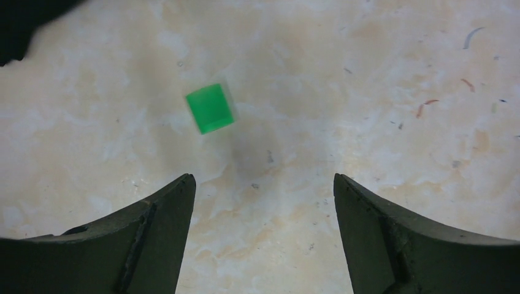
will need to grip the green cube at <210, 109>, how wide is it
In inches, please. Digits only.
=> 1.0
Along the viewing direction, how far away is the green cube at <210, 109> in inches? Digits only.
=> 7.5
